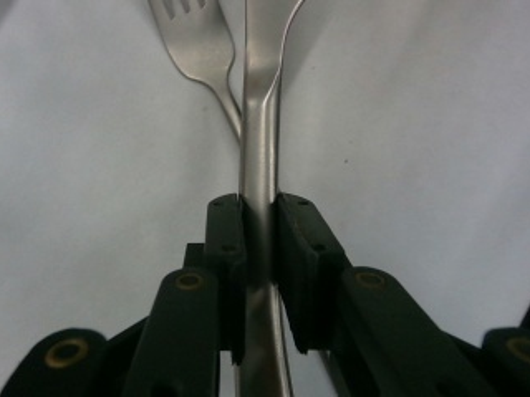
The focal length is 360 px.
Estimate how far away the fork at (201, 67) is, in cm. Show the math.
True size ≈ 1.9 cm
Endpoints: (184, 74), (232, 56)
Size in pixels = √((232 - 184)² + (74 - 56)²) = 51 px
Depth = focal length × true size / size in pixels = 360 × 1.9 / 51 = 13.4 cm
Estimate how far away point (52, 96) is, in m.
0.126
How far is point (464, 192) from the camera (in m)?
0.134
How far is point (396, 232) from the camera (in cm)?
13.2
